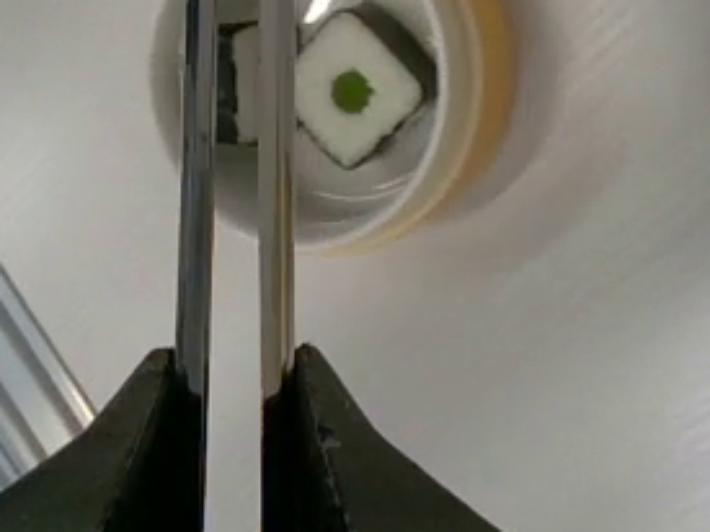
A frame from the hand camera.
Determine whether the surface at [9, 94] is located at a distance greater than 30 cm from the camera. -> Yes.
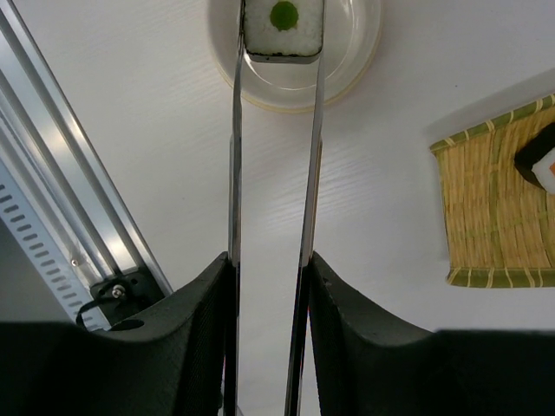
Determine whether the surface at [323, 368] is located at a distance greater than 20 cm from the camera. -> No.
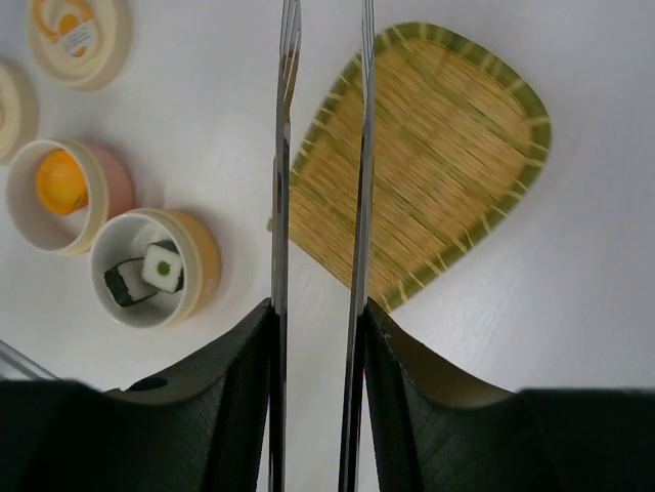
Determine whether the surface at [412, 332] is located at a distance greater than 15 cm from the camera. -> Yes.
